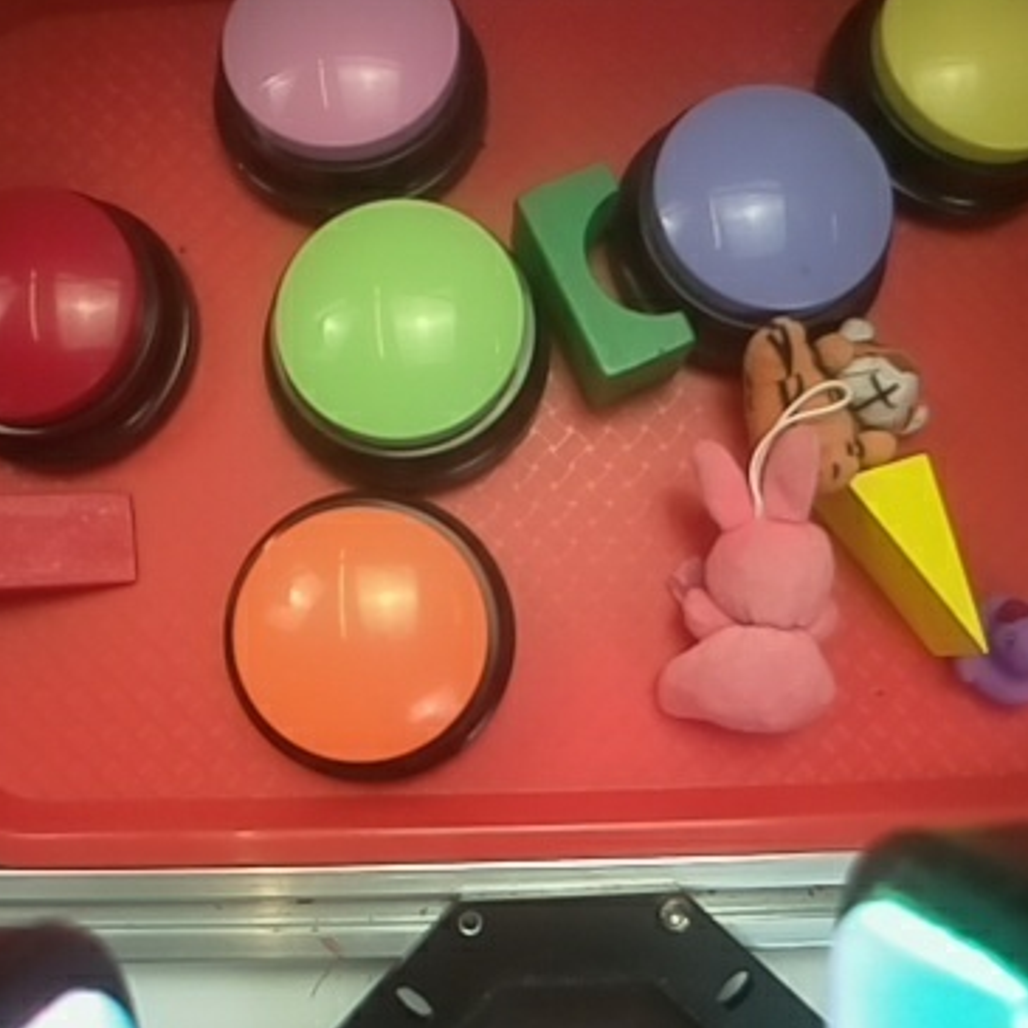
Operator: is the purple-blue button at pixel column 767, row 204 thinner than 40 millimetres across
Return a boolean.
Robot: False
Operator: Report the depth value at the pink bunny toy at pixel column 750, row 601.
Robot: ~25.9 centimetres
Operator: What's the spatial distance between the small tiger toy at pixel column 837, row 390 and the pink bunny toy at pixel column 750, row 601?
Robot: ~6.6 centimetres
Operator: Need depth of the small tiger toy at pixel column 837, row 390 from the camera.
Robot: ~26.3 centimetres
